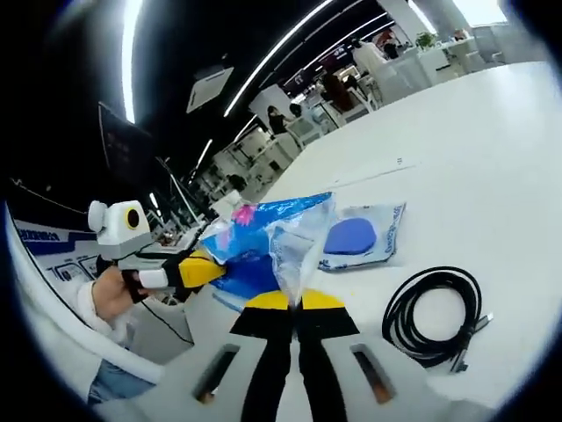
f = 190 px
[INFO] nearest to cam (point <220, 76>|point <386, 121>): point <386, 121>
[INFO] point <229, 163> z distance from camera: 5249 mm
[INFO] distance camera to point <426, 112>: 429 mm
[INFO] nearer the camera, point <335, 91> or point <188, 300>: point <188, 300>
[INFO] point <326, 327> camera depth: 64 mm
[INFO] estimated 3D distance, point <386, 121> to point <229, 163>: 5227 mm
